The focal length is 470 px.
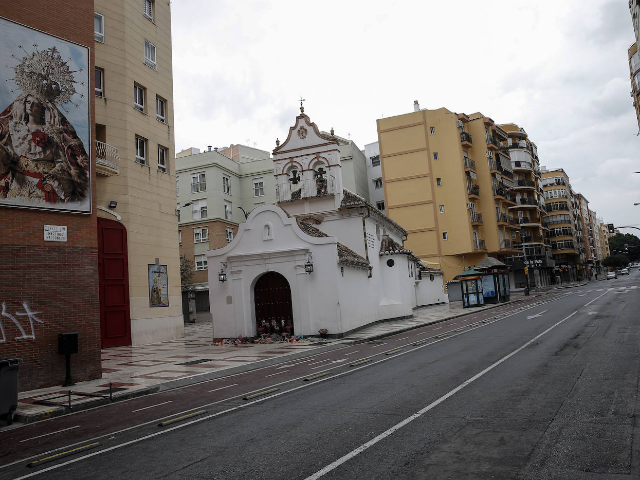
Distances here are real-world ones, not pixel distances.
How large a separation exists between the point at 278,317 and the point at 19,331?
11.6 m

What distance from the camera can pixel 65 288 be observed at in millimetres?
12867

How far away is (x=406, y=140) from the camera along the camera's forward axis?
54836 mm

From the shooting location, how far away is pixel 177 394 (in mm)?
10574

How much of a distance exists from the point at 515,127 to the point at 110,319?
6765 cm

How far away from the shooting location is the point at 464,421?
6.40 metres

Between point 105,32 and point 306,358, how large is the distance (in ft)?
59.8

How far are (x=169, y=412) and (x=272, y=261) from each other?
43.6ft

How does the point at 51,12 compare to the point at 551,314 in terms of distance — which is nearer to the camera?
the point at 51,12

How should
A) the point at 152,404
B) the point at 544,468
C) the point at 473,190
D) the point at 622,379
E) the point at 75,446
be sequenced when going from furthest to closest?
the point at 473,190 → the point at 152,404 → the point at 622,379 → the point at 75,446 → the point at 544,468

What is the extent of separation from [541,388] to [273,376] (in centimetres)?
647

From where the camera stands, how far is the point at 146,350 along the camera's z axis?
19825 millimetres

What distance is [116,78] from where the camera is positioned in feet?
73.5

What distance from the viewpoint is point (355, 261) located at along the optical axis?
23272 millimetres

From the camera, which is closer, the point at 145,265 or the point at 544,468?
the point at 544,468

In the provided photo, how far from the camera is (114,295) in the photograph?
69.2 feet

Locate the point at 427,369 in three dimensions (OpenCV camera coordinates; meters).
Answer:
(2.44, 2.94, 10.79)

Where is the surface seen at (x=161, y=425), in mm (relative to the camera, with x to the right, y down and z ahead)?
(-2543, 2977, 7581)

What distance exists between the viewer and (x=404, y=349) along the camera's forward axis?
1517cm

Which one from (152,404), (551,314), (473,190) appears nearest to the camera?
(152,404)

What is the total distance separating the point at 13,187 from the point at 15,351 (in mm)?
4166

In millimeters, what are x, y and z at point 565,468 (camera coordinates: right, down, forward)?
(2358, 2197, 4582)
